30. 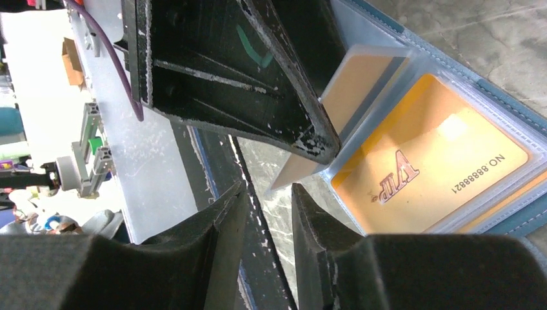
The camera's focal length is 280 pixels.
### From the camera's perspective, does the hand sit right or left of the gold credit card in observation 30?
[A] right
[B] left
B

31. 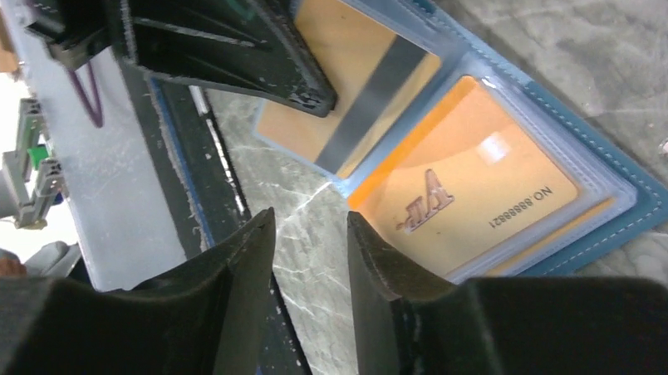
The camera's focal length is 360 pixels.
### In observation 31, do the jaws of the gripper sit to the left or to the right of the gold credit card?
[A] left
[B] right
A

